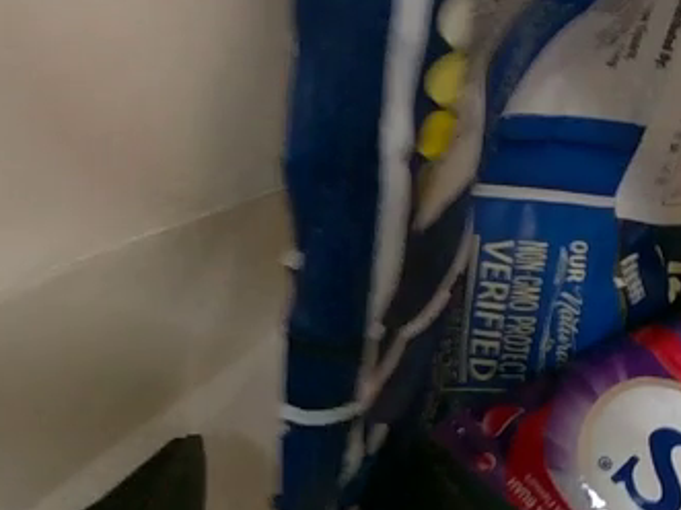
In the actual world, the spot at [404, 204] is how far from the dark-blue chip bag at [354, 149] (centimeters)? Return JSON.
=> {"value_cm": 1.0}
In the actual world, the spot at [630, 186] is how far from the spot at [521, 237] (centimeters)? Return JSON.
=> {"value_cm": 2.4}
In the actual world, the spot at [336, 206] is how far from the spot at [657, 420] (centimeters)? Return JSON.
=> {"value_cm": 10.2}
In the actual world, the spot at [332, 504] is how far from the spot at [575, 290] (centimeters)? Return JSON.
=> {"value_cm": 8.0}
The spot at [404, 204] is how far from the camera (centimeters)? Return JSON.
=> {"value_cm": 9.9}
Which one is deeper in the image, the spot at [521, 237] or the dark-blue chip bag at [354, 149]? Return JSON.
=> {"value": "spot at [521, 237]"}
